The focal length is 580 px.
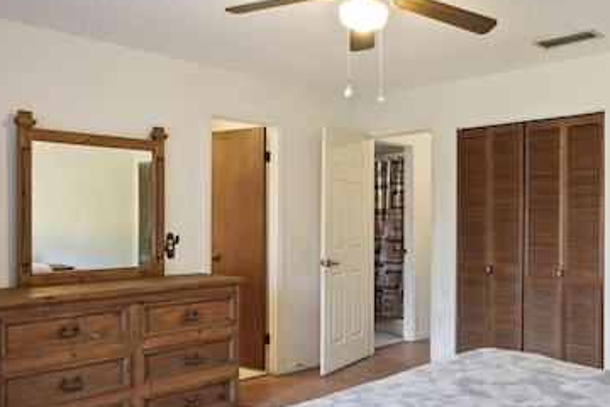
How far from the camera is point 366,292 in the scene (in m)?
5.03

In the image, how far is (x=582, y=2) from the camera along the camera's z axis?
9.06 ft

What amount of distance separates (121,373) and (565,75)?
3304 millimetres

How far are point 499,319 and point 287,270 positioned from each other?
1689mm

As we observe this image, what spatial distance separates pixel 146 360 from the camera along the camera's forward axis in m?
3.23

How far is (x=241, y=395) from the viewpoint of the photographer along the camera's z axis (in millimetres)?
4049

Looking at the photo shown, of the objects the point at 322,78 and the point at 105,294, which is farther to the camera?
the point at 322,78

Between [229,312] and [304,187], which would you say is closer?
[229,312]

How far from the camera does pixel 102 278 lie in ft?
12.0

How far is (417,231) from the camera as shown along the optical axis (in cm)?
589

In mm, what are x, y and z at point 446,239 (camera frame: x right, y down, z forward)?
(1131, 291, 4488)

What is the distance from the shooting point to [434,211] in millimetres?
4563

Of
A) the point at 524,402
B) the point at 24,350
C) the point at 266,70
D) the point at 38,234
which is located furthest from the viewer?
the point at 266,70

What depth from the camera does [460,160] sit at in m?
4.41

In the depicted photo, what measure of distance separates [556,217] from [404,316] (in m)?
2.48

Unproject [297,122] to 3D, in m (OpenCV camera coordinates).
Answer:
(-0.04, -0.64, 4.74)

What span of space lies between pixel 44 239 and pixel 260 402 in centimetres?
165

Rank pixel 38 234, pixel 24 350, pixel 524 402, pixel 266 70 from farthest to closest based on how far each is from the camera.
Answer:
pixel 266 70 → pixel 38 234 → pixel 24 350 → pixel 524 402

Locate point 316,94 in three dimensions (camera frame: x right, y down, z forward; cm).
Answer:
(11, -90, 487)

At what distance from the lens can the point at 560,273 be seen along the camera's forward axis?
12.3 feet

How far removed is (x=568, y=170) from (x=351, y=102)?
2.07m

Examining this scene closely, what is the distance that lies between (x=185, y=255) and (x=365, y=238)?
5.34ft

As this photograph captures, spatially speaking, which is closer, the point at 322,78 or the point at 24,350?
the point at 24,350
